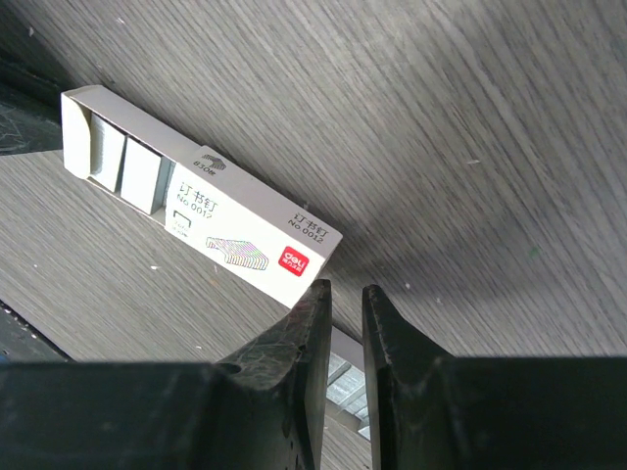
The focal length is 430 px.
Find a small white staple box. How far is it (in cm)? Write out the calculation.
Pixel: (180, 183)
Endpoints: (62, 111), (320, 271)
Size in the image = sqrt((320 - 62)**2 + (271 - 111)**2) = 304 px
Actual size ~ 9.5 cm
Depth = focal length * actual size / size in the image = 430 * 9.5 / 304 = 13.4 cm
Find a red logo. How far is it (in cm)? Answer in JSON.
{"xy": [293, 261], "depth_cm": 12.8}
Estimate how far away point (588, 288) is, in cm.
12.8
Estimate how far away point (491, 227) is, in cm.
12.6
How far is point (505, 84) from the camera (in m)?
0.103
